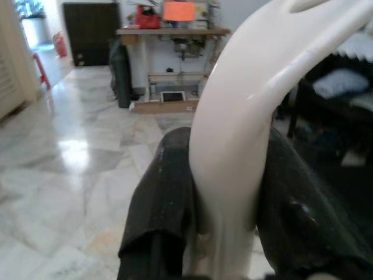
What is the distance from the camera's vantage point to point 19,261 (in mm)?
904

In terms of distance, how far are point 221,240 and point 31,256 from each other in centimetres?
113.5

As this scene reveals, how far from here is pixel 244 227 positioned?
0.231 feet

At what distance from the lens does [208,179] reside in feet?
0.198

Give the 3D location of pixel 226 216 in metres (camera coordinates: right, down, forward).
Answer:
(0.011, 0.023, 0.066)

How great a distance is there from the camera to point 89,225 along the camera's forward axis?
105.0 cm

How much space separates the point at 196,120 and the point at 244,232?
38 millimetres

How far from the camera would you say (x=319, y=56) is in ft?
0.231

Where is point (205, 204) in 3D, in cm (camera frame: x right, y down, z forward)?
(0.5, 1.9, 6.5)

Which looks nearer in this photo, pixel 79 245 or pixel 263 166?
pixel 263 166

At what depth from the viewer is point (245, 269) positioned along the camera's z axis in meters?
0.087

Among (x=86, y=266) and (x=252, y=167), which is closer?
(x=252, y=167)

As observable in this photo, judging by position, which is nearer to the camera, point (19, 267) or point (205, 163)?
point (205, 163)

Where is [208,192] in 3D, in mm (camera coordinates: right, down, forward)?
(6, 15, 62)

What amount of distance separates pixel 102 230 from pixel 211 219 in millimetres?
1099

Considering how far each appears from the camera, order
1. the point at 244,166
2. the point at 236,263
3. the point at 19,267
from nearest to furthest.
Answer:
the point at 244,166 < the point at 236,263 < the point at 19,267

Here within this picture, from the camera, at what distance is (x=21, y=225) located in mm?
1043

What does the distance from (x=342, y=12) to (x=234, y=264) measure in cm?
8.6

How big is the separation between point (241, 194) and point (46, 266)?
1095 mm

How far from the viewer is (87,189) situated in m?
1.253

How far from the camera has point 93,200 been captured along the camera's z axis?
3.882 ft

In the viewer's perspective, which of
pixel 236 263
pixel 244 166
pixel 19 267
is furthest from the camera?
pixel 19 267

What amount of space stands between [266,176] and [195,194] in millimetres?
20
